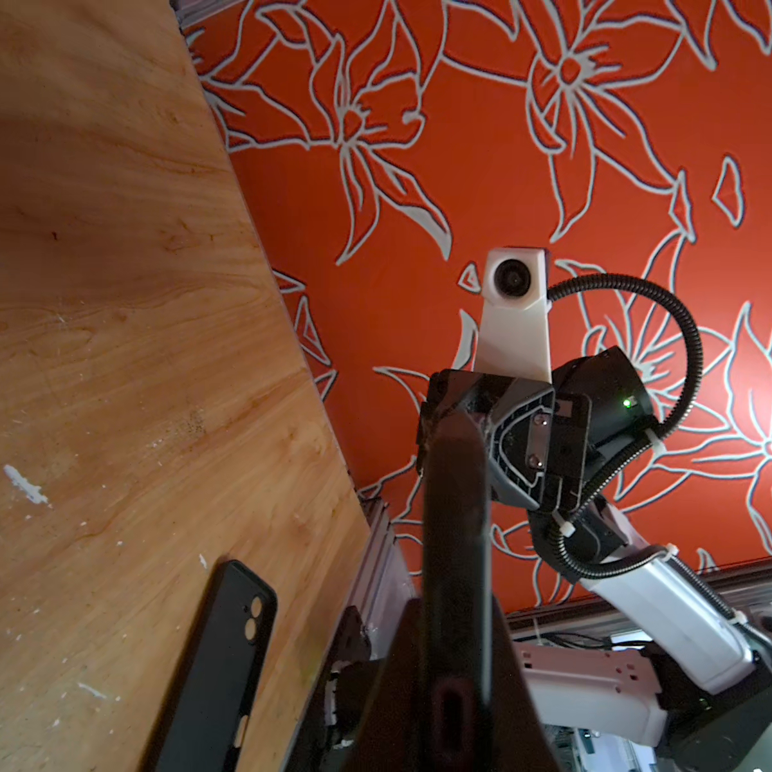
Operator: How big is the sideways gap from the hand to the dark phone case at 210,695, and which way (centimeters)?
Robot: Maybe 16.7 centimetres to the left.
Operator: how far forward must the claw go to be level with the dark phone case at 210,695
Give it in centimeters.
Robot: Approximately 12.5 centimetres.
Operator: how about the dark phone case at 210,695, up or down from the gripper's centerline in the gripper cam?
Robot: Shift down.
